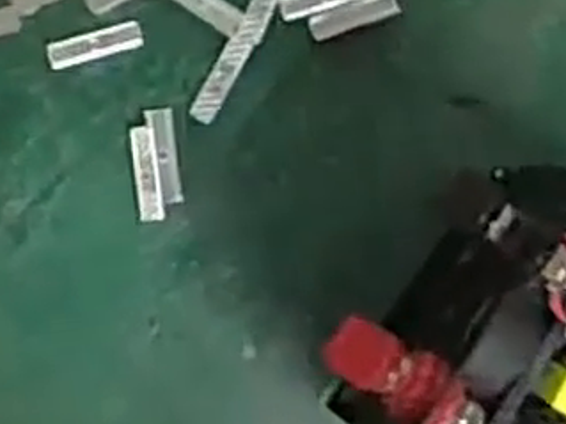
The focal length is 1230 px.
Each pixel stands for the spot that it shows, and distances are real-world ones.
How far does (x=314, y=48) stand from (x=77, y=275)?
4.21 inches

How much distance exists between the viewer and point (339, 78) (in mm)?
406

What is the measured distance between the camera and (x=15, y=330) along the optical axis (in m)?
0.39

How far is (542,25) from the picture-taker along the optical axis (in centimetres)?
41.7

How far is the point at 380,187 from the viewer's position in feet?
1.32

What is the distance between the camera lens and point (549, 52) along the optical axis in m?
0.42

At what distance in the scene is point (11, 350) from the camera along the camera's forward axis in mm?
386

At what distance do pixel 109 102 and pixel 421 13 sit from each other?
0.356 feet

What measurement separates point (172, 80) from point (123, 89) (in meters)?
0.02

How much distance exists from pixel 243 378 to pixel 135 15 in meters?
0.12

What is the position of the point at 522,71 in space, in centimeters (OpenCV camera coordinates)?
(8.1, -4.8, 41.6)

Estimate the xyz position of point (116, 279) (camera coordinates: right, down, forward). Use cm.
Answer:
(-5.3, 2.1, 39.3)

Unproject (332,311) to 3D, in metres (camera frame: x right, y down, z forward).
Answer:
(0.016, 0.032, 0.404)

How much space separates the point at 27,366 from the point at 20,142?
0.231 feet

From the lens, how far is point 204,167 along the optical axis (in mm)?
401

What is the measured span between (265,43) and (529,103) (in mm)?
92

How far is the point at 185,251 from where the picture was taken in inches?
15.72

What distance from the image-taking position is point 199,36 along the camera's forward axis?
40.1 cm
